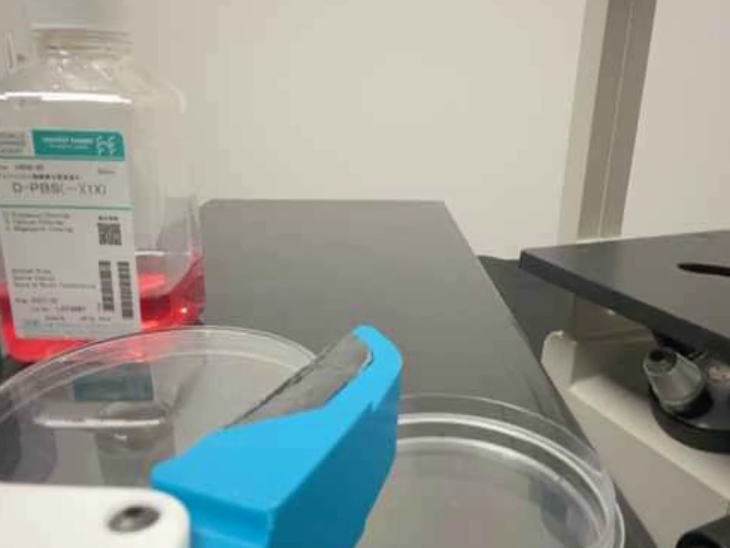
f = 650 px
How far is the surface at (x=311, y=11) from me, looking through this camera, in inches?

38.2 in

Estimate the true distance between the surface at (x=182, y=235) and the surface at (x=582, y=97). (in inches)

11.0 in

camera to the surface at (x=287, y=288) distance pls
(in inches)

15.9 in

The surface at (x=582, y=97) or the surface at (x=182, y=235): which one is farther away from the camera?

the surface at (x=582, y=97)

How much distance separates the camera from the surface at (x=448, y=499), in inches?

7.5 in

